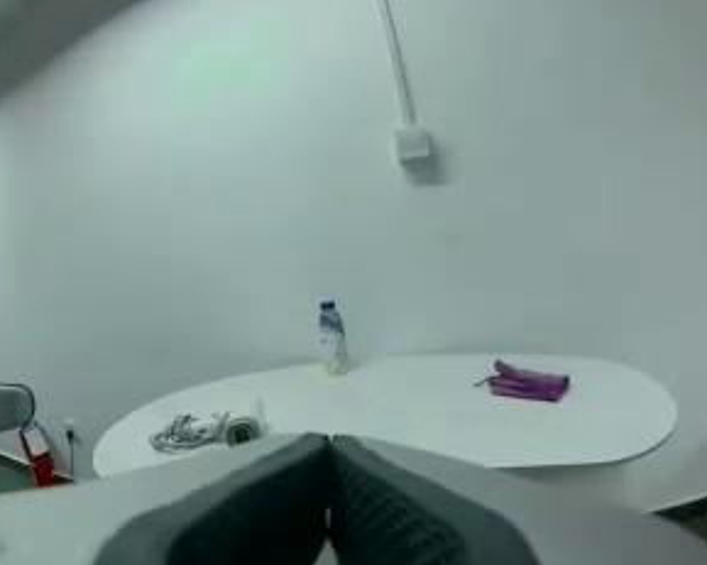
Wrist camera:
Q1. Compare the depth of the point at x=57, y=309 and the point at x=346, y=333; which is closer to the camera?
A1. point at x=346, y=333

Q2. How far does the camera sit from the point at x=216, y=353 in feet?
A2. 4.0

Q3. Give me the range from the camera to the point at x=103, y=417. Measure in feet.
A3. 4.6

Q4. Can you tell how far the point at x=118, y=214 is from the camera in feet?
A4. 4.1

